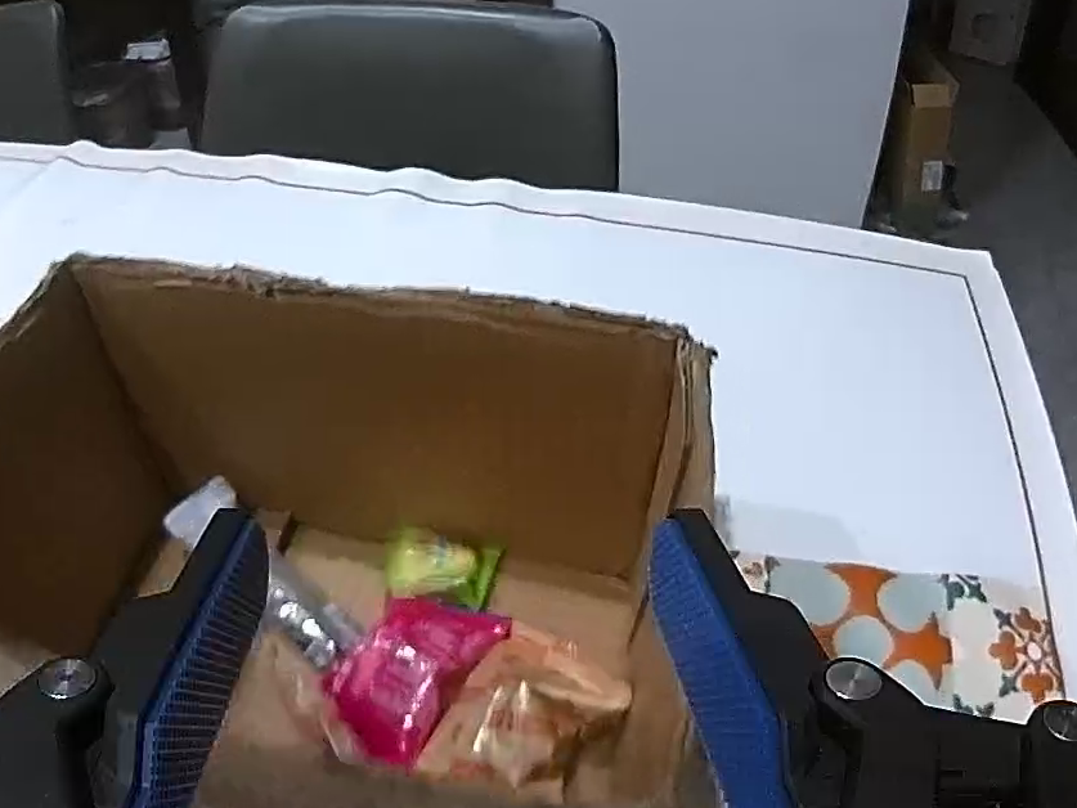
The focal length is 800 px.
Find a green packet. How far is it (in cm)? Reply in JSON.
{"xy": [421, 564], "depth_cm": 31.9}
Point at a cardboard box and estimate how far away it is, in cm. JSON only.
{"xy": [921, 111], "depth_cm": 116.5}
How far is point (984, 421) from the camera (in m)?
0.384
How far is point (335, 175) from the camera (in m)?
0.621
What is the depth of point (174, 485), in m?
0.358
